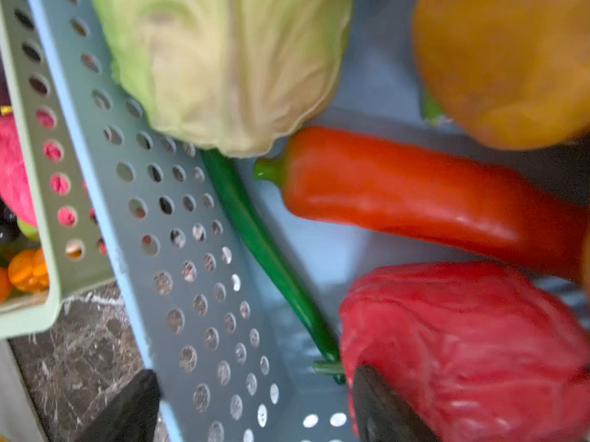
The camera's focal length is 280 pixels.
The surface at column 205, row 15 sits 72 millimeters from the camera.
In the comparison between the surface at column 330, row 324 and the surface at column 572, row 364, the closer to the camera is the surface at column 572, row 364.
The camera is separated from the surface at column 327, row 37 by 88 millimeters.
